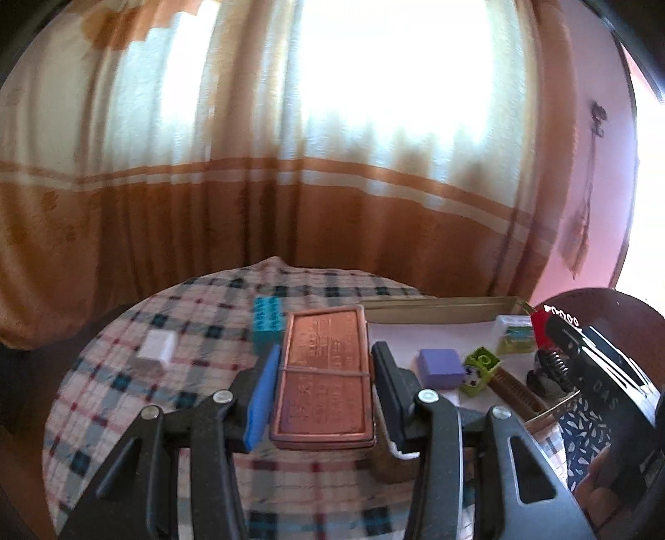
Of the spot at pixel (132, 292) and the spot at pixel (501, 169), the one with the larger depth is the spot at pixel (132, 292).
Of the spot at pixel (502, 146) and the spot at pixel (492, 379), the one with the larger depth is the spot at pixel (502, 146).
Of the spot at pixel (426, 467) and the spot at pixel (456, 104), the one with the larger depth is the spot at pixel (456, 104).
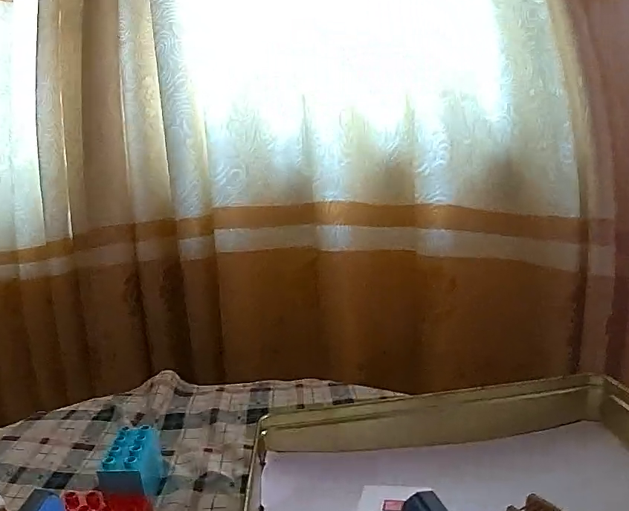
Of the spot at pixel (29, 372) and the spot at pixel (348, 241), the one with the larger depth is the spot at pixel (29, 372).
Of the spot at pixel (397, 259) and the spot at pixel (169, 246), the one with the larger depth is the spot at pixel (169, 246).
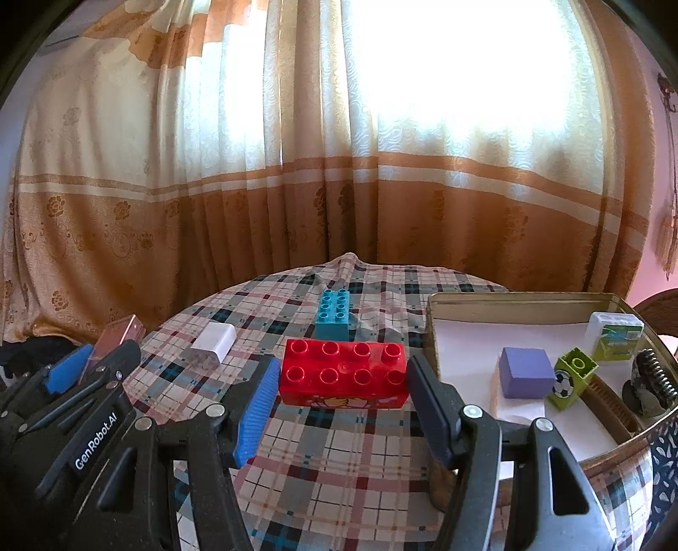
Of the spot at pixel (174, 383) and the spot at pixel (166, 345), the one with the larger depth is the spot at pixel (166, 345).
Of the spot at pixel (326, 277) and the spot at pixel (347, 212), the one with the larger depth is the spot at pixel (347, 212).
